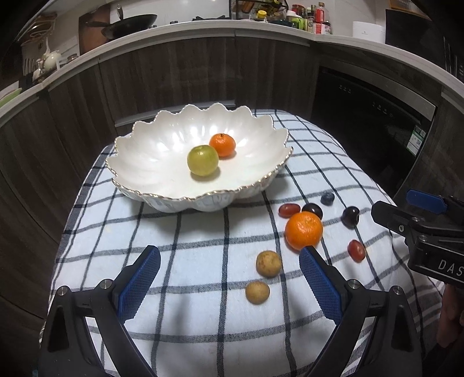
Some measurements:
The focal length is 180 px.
From the lens, the yellow-green fruit at (202, 159) is about 9.5 in away.
Measured across, the yellow-green fruit at (202, 159) comes to 1.7 in.
The segment joining the checked cloth at (195, 325) and the yellow-green fruit at (202, 159) has a length of 8.0 in.
